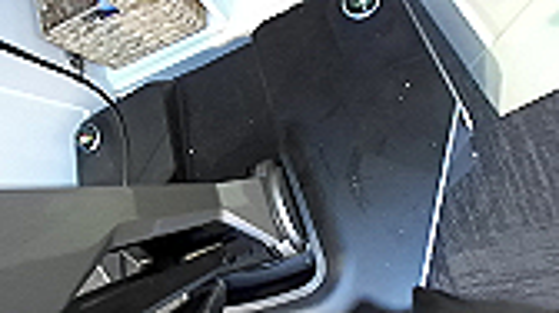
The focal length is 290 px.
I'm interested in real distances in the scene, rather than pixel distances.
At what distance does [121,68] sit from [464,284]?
0.983 m

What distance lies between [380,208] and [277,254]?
0.475 ft

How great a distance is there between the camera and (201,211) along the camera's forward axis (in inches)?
8.89

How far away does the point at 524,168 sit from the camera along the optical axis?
1.921ft

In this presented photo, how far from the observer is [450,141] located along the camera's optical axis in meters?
0.357

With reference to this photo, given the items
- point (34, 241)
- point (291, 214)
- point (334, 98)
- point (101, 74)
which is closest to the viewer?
point (34, 241)

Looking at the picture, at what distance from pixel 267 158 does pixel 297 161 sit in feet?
0.201

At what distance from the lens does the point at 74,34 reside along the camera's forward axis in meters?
0.624

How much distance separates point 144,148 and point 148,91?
0.111 meters

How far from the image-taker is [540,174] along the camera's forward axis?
0.576m

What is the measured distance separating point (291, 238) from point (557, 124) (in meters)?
0.615

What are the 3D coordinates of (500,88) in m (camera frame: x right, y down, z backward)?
(0.394, -0.122, -0.496)

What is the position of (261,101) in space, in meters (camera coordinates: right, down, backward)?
(-0.018, -0.098, -0.495)

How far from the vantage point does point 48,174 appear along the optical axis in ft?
1.901

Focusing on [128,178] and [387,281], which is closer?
[387,281]

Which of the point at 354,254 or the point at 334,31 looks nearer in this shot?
the point at 354,254

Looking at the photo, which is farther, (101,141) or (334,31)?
(101,141)

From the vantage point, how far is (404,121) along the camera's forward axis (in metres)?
0.380

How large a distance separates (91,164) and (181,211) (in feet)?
1.492

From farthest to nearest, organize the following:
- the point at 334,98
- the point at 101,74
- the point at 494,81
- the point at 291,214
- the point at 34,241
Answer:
the point at 101,74 > the point at 494,81 > the point at 334,98 > the point at 291,214 > the point at 34,241

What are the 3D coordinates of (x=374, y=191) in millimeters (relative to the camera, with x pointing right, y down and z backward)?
(134, 42, -377)

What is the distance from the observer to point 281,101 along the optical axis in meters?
0.448

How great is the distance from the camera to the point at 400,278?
0.349 meters
